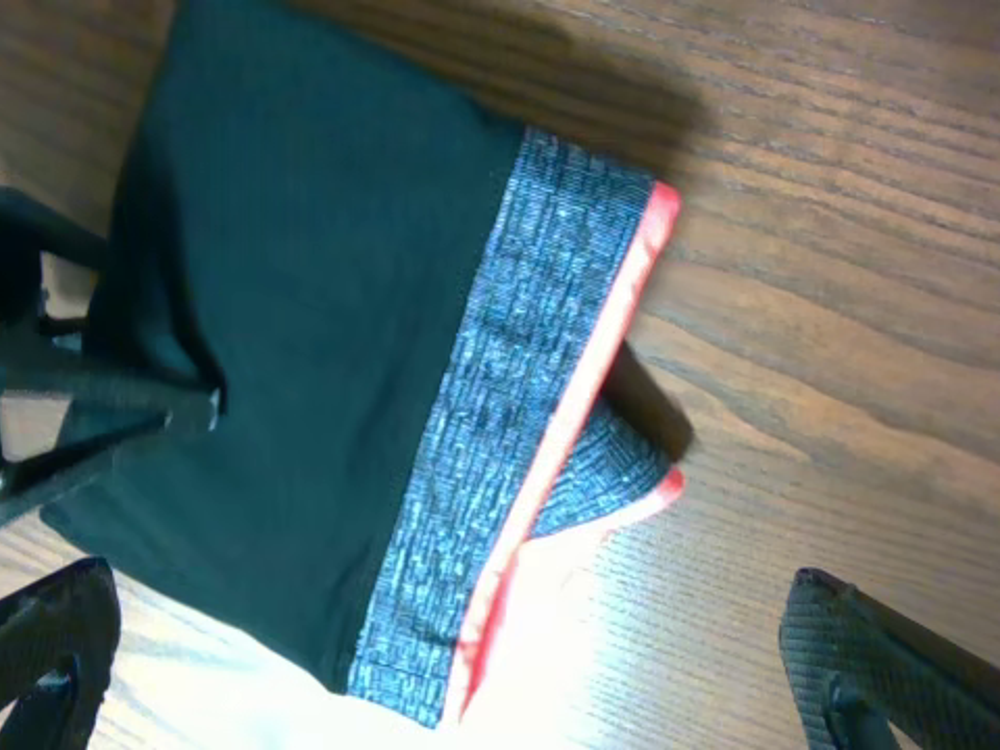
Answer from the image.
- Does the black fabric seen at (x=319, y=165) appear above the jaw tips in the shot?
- Yes.
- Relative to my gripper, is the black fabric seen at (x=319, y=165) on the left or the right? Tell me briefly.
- Should be left.
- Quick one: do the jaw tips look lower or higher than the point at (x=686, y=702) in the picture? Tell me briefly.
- In the picture, the jaw tips appear higher than the point at (x=686, y=702).
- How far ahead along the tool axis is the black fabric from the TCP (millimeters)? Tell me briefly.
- 148 millimetres more.
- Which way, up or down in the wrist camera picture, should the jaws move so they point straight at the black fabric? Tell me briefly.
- Up, in the camera frame.
